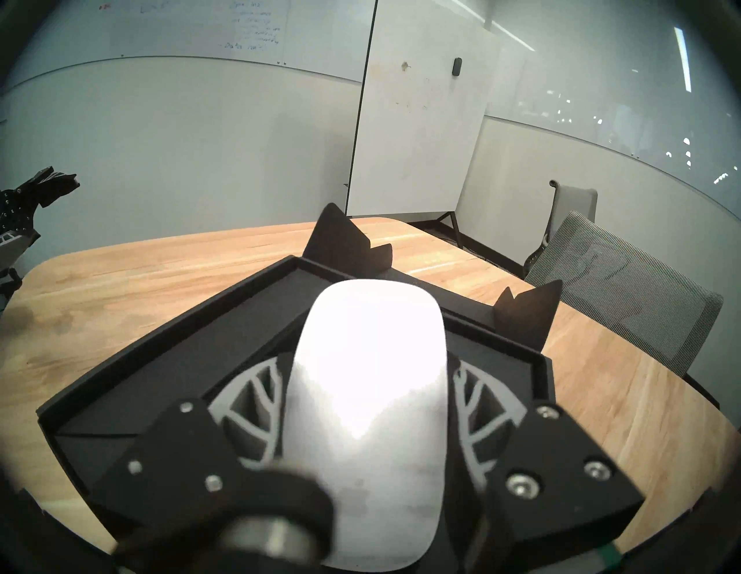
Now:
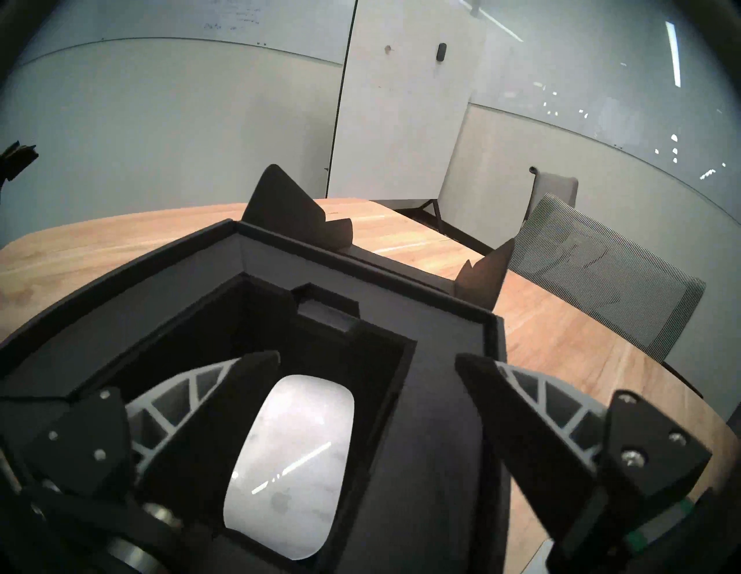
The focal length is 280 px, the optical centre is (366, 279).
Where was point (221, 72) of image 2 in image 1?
[243, 92]
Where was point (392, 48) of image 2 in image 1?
[409, 65]
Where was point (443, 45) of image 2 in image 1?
[458, 60]
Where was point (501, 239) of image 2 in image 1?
[522, 253]
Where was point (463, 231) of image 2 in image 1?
[480, 242]
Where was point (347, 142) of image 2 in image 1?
[366, 159]
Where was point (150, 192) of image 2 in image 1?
[175, 209]
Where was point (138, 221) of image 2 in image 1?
[176, 244]
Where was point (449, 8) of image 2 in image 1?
[464, 22]
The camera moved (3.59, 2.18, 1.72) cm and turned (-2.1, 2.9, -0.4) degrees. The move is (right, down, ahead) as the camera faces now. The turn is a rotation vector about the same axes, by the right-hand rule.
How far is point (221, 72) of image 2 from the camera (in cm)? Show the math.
Match in image 1: (243, 92)
Lens distortion: too large to triangulate
Estimated depth ≈ 136.4 cm
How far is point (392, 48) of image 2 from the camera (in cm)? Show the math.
Match in image 1: (409, 65)
Lens distortion: too large to triangulate
Estimated depth ≈ 157.8 cm
